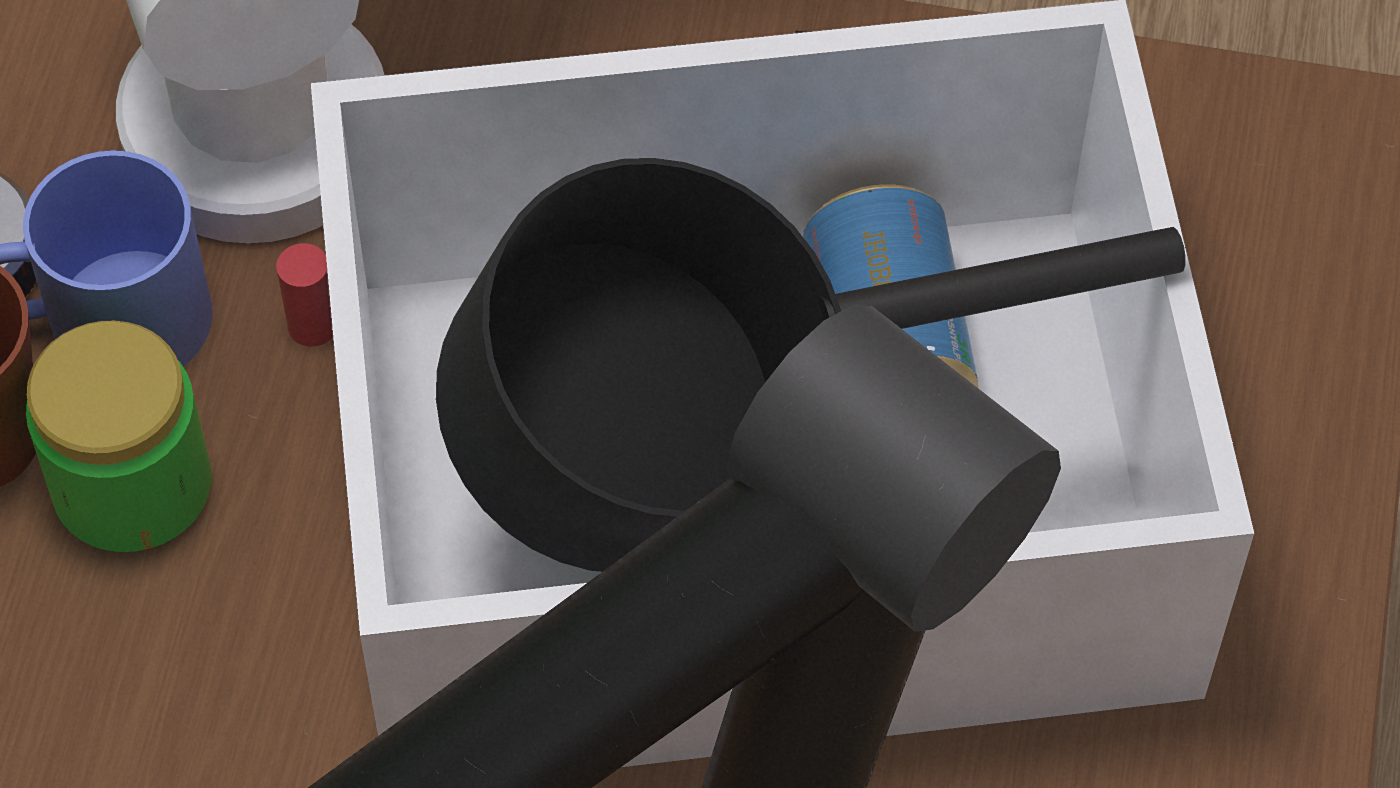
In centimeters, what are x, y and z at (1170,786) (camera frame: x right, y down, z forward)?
(22.7, 18.9, 165.7)

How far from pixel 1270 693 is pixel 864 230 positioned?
12.02 inches

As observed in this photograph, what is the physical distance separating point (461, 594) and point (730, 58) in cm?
29.7

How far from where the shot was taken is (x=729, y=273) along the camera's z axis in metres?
1.62

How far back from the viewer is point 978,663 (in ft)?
5.29

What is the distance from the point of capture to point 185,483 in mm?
1690

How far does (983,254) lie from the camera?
5.936ft

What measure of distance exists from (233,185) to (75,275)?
96 millimetres

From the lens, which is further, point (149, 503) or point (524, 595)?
point (149, 503)

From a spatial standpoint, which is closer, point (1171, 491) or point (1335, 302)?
point (1171, 491)

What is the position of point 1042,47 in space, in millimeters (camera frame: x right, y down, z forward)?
(168, -170, 1689)

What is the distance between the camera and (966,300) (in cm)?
156.8

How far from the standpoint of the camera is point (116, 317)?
171.3cm

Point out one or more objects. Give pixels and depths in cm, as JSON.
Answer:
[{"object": "jar", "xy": [118, 436], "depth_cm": 163.7}]

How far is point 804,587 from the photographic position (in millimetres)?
1116

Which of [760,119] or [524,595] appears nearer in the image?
[524,595]

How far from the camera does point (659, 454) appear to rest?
5.264 ft

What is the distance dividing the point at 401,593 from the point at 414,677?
6.30 inches
